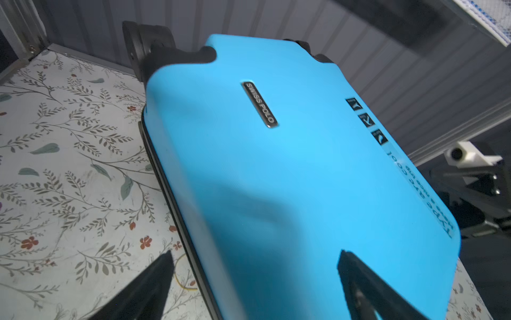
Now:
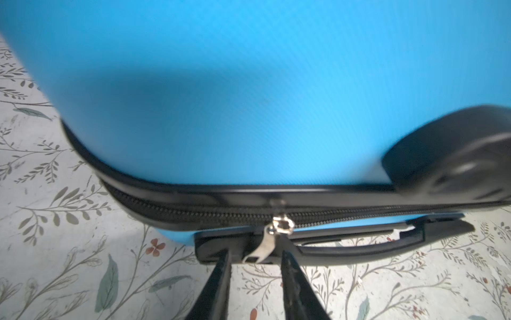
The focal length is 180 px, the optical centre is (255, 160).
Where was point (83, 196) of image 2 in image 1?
[116, 252]
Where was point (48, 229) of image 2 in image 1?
[90, 274]
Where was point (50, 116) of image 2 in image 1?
[111, 176]
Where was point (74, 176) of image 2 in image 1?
[114, 234]
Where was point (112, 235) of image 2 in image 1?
hidden
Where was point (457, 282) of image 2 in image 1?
out of view
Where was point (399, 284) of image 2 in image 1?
out of view
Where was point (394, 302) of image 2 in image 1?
out of view
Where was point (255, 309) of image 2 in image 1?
out of view
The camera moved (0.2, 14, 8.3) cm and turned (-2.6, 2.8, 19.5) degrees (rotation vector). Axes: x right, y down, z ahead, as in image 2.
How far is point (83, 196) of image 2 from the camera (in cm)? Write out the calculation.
Match in image 1: (116, 252)
Lens distortion: small, but non-square pixels can throw off triangulation
Depth ≈ 16.6 cm
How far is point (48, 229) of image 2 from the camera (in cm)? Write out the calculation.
Match in image 1: (90, 274)
Lens distortion: small, but non-square pixels can throw off triangulation
Depth ≈ 14.7 cm
